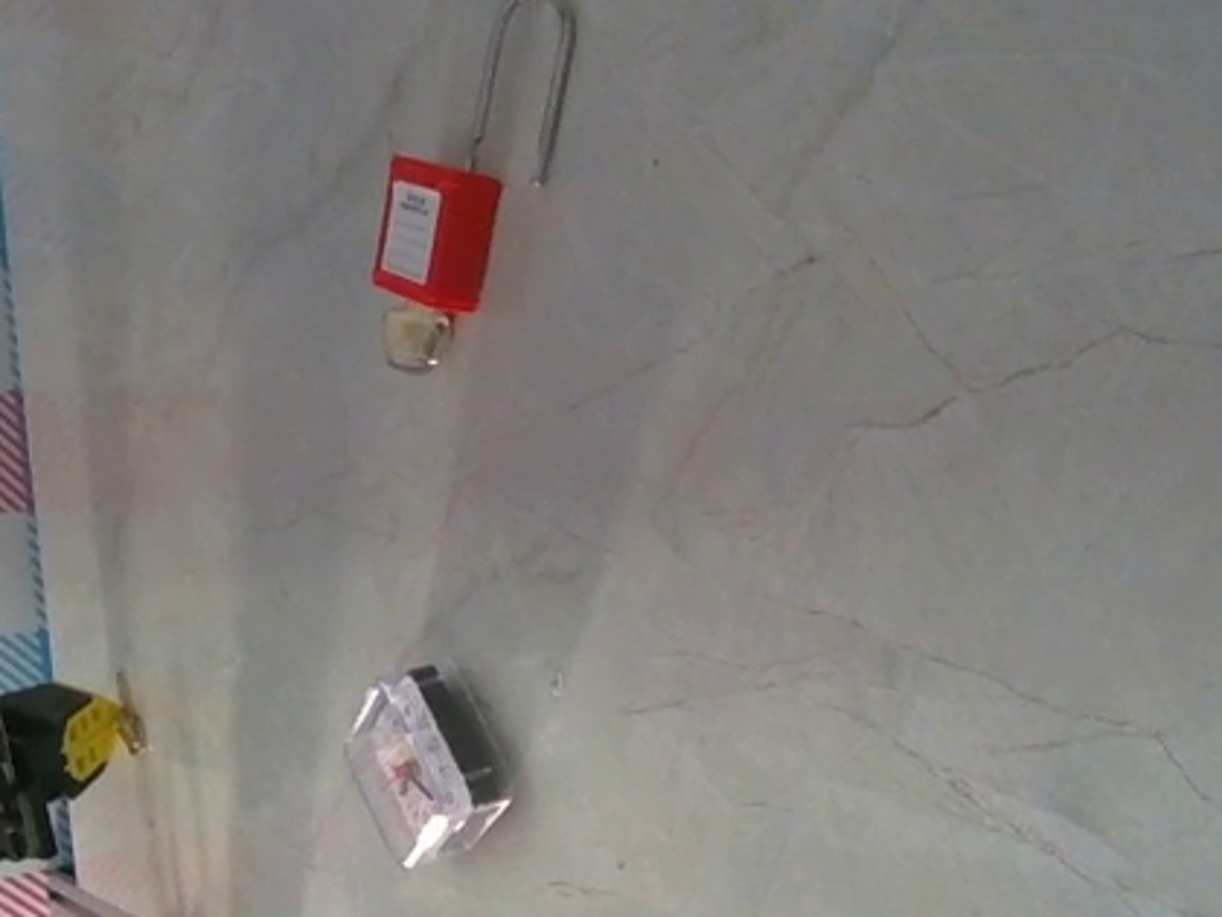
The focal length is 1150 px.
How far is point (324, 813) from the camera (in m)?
0.515
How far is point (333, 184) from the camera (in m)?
0.457
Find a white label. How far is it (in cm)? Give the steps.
Location: (411, 202)
Edge pixels: (402, 278), (417, 186)
Size in the image = √((417 - 402)² + (278 - 186)²) = 93 px
Physical size ≈ 3.0 cm
Depth = focal length × physical size / size in the image = 1150 × 3.0 / 93 = 37.1 cm
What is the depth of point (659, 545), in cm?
34.5
